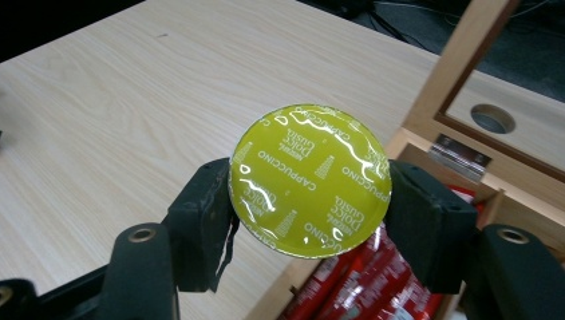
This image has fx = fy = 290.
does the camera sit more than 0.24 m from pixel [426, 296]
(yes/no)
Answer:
no
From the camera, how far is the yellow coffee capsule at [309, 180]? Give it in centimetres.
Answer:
8.9 cm
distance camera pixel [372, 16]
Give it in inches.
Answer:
67.0 in
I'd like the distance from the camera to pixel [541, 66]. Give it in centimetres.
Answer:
149.4 cm
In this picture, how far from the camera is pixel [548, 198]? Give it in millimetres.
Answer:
191 mm
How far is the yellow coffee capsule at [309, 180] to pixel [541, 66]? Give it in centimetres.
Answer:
199.5 cm
